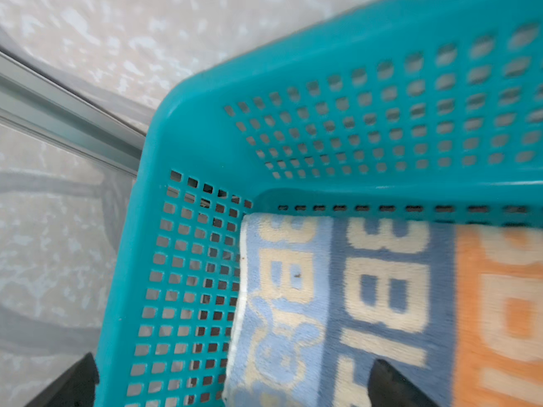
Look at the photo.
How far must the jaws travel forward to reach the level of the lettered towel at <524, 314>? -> 3 cm
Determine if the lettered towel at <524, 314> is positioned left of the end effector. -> No
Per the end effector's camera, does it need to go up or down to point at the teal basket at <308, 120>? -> Up
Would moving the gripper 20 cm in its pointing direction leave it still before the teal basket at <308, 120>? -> No
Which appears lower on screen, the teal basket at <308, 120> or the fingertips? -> The fingertips
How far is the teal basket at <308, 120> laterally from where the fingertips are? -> Right 5 cm
